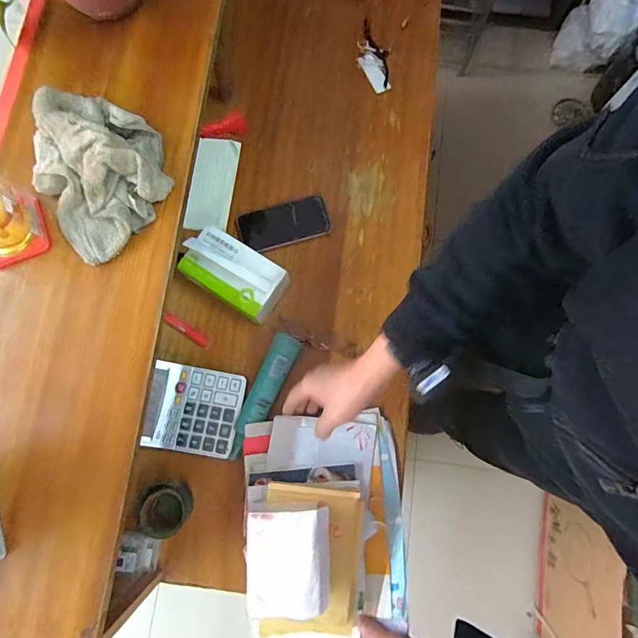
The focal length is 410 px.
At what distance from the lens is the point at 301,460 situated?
0.618m

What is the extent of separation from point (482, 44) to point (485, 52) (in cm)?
4.1

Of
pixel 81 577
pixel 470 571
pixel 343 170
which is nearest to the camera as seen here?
pixel 81 577

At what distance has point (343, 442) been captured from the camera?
63.6 centimetres

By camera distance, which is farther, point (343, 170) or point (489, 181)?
point (489, 181)

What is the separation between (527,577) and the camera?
1.373m

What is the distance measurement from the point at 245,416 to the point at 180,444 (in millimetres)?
115

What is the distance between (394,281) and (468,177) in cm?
150.3

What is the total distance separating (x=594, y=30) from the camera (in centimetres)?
156.3

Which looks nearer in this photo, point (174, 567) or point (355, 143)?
point (174, 567)

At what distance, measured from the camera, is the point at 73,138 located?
482 mm

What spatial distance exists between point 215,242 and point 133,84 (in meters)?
0.256

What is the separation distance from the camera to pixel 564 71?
1708 millimetres

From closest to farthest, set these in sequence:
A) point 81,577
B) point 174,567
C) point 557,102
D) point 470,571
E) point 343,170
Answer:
point 81,577 → point 174,567 → point 343,170 → point 470,571 → point 557,102

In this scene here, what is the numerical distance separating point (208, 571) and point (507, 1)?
7.433 ft

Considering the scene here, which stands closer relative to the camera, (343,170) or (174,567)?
(174,567)

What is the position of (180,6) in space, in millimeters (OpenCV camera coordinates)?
(-225, -508, 662)

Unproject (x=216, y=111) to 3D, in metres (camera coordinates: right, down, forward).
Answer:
(-0.195, -0.393, 0.772)

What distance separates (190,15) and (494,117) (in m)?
1.620

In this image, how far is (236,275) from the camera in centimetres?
63.0

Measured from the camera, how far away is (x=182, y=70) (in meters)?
0.604

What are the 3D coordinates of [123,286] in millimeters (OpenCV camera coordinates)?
(-244, -40, 510)

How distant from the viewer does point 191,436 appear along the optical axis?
2.110ft
